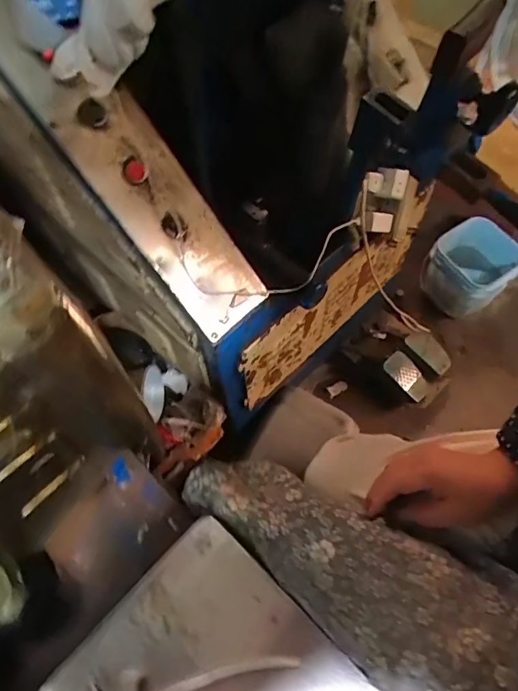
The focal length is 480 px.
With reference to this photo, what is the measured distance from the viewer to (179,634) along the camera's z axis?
0.46 metres

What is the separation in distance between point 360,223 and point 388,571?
0.61m

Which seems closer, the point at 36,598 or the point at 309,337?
the point at 36,598

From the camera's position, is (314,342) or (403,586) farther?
(314,342)

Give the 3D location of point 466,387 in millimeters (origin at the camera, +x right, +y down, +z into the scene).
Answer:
(640, 129, 1471)

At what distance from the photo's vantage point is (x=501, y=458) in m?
0.47

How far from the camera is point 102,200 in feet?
2.19

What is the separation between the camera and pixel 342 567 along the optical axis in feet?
1.42

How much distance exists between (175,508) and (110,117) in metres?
0.52

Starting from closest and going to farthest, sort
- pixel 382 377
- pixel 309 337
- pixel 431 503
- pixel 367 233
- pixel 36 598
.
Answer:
1. pixel 431 503
2. pixel 36 598
3. pixel 367 233
4. pixel 309 337
5. pixel 382 377

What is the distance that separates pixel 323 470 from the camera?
0.59 m

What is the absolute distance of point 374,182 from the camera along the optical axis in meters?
0.85

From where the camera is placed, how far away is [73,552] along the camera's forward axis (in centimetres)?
56.4

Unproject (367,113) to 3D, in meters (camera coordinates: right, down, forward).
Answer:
(0.140, -0.299, 0.616)

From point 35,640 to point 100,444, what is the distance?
24.0 cm

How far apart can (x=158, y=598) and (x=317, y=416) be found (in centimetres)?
75.8

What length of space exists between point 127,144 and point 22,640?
0.62m

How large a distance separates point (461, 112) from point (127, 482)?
0.61 metres

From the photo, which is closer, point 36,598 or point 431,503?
point 431,503

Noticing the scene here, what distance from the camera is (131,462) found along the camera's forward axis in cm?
60.9

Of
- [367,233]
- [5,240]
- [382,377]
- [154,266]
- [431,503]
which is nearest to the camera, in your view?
[5,240]

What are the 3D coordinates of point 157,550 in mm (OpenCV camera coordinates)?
(-122, 245, 570)

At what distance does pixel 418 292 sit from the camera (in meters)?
1.46
